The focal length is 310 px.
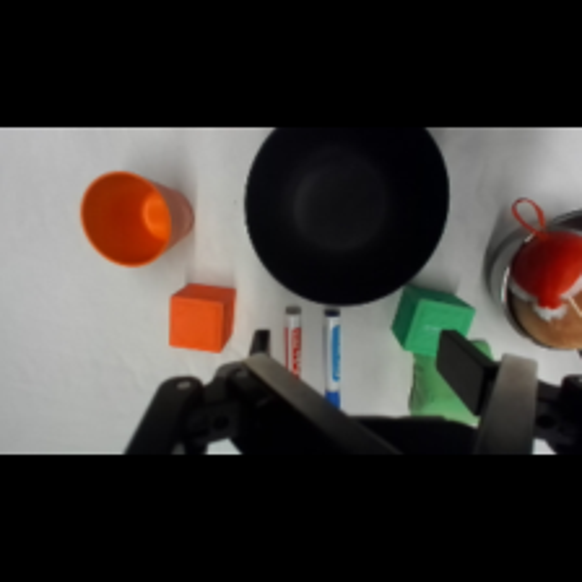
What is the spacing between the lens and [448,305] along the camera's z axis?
29.6 centimetres

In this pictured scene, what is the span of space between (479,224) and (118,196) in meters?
0.35

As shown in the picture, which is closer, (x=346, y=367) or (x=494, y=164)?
(x=494, y=164)

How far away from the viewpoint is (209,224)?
335 millimetres

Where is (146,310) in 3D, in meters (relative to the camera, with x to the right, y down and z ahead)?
(-0.169, 0.018, 0.365)

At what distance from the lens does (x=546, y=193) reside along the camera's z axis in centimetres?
30.6

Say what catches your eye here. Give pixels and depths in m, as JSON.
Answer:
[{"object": "black bowl", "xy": [346, 211], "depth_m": 0.322}, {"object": "metal bowl", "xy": [500, 266], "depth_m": 0.302}]

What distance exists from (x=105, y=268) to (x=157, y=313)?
0.07 metres

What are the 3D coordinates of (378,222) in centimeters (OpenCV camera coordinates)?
(8.8, -7.5, 32.2)

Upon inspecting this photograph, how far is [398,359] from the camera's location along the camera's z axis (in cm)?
36.2

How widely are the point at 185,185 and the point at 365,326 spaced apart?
24.5cm

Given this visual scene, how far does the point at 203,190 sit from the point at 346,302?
0.613 ft

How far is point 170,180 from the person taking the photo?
326mm

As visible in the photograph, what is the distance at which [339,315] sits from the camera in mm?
345

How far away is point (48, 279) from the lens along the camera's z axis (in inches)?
14.27

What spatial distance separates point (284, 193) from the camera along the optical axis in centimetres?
31.3

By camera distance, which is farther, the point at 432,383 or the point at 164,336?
the point at 164,336
